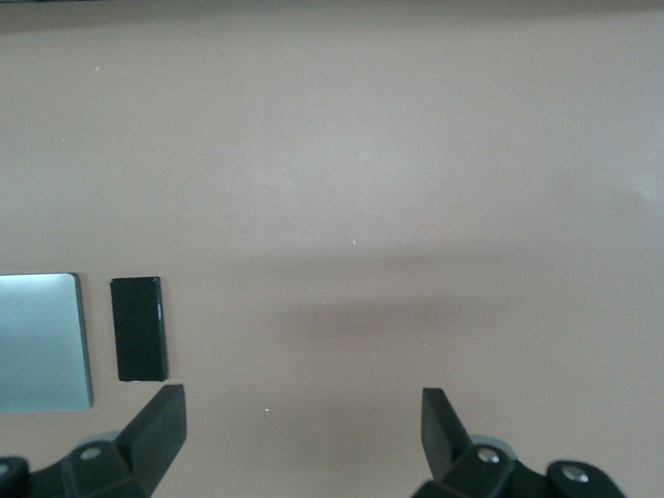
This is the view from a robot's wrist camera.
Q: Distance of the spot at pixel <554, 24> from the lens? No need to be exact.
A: 529 millimeters
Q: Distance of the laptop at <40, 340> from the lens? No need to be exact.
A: 592 millimeters
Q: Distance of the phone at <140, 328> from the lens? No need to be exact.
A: 588 millimeters
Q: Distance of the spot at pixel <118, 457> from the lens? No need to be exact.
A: 110 millimeters
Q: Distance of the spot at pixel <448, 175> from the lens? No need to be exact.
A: 556 millimeters
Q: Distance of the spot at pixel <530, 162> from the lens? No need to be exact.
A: 551 millimeters
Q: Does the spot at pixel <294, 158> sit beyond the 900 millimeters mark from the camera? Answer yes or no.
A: no
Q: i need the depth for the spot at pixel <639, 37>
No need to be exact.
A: 528 millimeters
